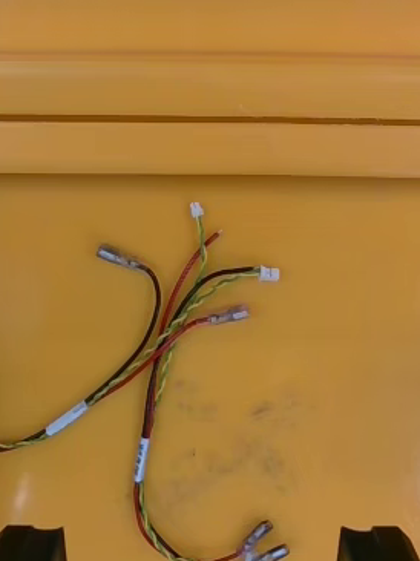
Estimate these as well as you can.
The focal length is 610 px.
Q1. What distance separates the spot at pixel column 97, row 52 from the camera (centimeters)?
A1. 22.5 cm.

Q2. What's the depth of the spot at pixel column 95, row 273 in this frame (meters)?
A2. 0.253 m.

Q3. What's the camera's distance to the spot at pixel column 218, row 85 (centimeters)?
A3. 16.9 cm.

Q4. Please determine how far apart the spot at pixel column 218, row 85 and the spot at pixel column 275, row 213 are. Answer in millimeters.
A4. 84 mm.

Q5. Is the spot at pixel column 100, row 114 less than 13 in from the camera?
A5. Yes.

